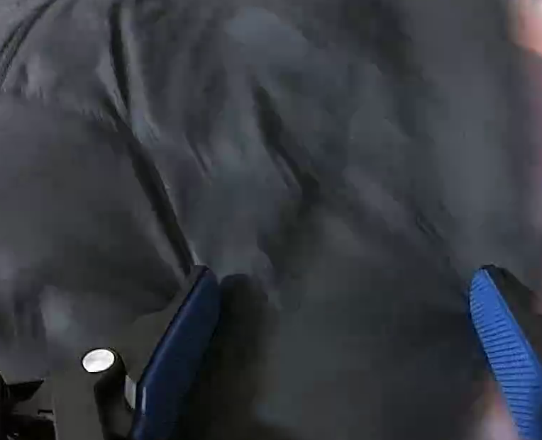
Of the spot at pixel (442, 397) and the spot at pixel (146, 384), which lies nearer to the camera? spot at pixel (146, 384)
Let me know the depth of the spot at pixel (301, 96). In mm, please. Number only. 152
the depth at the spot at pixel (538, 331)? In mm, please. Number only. 76
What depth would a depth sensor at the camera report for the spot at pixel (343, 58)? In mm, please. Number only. 155
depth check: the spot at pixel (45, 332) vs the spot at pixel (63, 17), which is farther spot at pixel (63, 17)
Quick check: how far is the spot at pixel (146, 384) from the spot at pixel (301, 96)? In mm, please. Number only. 113
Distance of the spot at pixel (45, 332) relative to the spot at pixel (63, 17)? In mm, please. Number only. 183
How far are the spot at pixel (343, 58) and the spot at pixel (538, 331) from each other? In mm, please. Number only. 119
